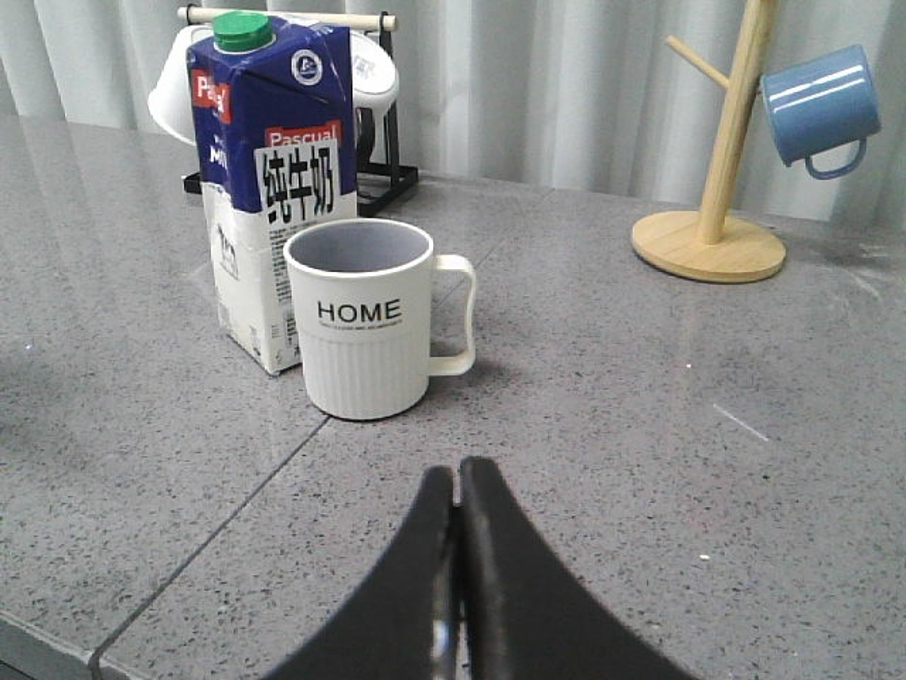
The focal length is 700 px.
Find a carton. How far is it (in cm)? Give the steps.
Location: (269, 200)
Edges: (203, 196), (357, 187)
Apparent size = sqrt((357 - 203)**2 + (196 - 187)**2) = 154 px
Real size ~ 9.2 cm
Distance from the camera = focal length * real size / apparent size = 700 * 9.2 / 154 = 41.8 cm
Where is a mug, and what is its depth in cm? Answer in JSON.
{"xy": [365, 320], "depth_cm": 36.8}
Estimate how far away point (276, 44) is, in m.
0.361
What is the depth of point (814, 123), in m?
0.514
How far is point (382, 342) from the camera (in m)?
0.378
